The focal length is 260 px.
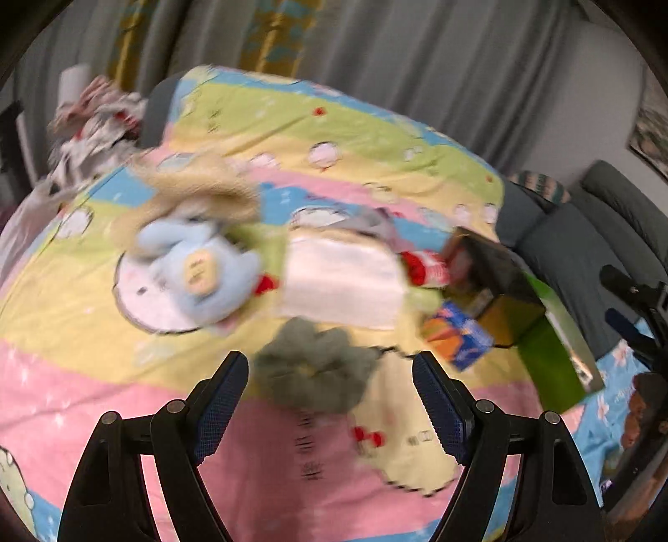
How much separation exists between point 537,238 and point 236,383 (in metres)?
1.055

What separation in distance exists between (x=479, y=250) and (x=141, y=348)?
1.252 ft

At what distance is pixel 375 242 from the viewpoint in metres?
0.278

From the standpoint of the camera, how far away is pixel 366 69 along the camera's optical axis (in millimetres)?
721

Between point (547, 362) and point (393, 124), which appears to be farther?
point (393, 124)

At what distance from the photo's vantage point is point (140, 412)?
5.00 inches

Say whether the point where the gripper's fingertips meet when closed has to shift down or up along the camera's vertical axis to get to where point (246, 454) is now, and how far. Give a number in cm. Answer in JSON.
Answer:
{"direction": "down", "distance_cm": 7.9}

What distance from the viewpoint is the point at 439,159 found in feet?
1.975

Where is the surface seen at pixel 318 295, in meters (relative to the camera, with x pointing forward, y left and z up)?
(0.222, 0.011, -0.008)

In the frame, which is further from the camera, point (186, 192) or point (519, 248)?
point (519, 248)

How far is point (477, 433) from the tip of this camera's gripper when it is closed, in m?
0.084

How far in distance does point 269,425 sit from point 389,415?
0.325 feet

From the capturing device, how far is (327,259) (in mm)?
234

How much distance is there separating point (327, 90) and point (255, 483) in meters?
0.748

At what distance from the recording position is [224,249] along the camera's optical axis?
0.167m

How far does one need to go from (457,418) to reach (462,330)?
0.631ft

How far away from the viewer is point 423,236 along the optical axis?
0.465 m

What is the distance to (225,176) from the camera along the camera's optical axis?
141 millimetres

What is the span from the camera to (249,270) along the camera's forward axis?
0.596ft

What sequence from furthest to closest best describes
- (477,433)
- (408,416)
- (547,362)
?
(547,362)
(408,416)
(477,433)

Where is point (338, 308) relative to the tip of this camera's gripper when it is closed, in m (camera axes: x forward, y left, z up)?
(0.103, -0.006, 0.014)

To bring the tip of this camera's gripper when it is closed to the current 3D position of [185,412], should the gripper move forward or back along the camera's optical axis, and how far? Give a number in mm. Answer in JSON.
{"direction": "back", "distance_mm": 65}

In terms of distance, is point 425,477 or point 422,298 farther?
point 422,298

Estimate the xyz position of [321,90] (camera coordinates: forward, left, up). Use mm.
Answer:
(512, 25, 493)

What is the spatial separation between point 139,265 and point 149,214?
88 millimetres

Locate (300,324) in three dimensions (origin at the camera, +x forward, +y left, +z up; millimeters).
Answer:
(203, 25, -31)

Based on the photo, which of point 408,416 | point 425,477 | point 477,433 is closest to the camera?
point 477,433
